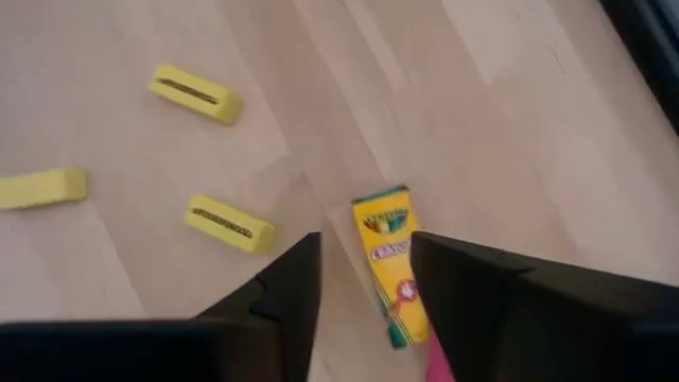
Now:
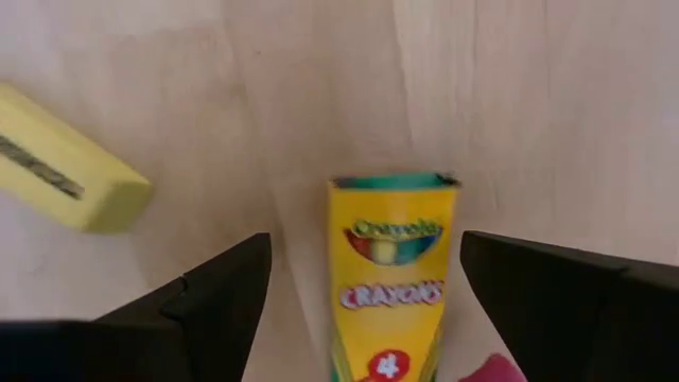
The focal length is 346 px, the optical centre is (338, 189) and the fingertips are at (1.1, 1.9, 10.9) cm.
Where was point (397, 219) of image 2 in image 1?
[385, 210]
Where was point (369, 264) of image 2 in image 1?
[379, 235]
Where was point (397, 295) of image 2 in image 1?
[398, 248]
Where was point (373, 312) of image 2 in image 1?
[389, 259]
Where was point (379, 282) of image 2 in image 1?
[387, 243]
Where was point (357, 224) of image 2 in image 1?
[368, 217]
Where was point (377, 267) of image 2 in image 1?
[383, 236]
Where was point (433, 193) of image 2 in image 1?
[398, 195]
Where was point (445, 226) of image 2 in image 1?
[408, 209]
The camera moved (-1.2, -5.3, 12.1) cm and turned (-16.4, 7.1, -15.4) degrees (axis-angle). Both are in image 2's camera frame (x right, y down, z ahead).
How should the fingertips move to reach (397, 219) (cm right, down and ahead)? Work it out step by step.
Match in image 1: (385, 210)
Lens distortion: small
With the camera's turn undone = (385, 210) rotated by (16.4, -7.1, 15.4) degrees = (349, 117)
Shift in y = 117 - 219 = -102 px
Pixels from centre = 117 - 189 = -72 px
Depth = (focal length * move down - pixels from centre * move ahead) / shift = (346 * (-5.3) - (-72) * 12.1) / (-102) = (-1833.8 - (-871.2)) / (-102) = -962.6 / (-102) = 9.4 cm
Right of the camera = (x - centre x) * depth / focal length = (397 - 338) * 9.4 / 346 = 1.6 cm
Down from the camera = (y - centre y) * depth / focal length = (219 - 189) * 9.4 / 346 = 0.8 cm
From the fingertips = (right, down, depth) - fingertips = (1.6, 0.8, 9.4) - (1.1, 1.9, 10.9) = (0.5, -1.1, -1.5) cm
Between the fingers? maybe
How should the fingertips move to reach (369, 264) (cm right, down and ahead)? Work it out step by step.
Match in image 1: (379, 235)
Lens distortion: small
With the camera's turn undone = (379, 235) rotated by (16.4, -7.1, 15.4) degrees = (336, 140)
Shift in y = 140 - 264 = -124 px
Pixels from centre = 140 - 189 = -49 px
Depth = (focal length * move down - pixels from centre * move ahead) / shift = (346 * (-5.3) - (-49) * 12.1) / (-124) = (-1833.8 - (-592.9)) / (-124) = -1240.9 / (-124) = 10.0 cm
Right of the camera = (x - centre x) * depth / focal length = (369 - 338) * 10.0 / 346 = 0.9 cm
Down from the camera = (y - centre y) * depth / focal length = (264 - 189) * 10.0 / 346 = 2.2 cm
From the fingertips = (right, down, depth) - fingertips = (0.9, 2.2, 10.0) - (1.1, 1.9, 10.9) = (-0.2, 0.3, -0.9) cm
Between the fingers? yes
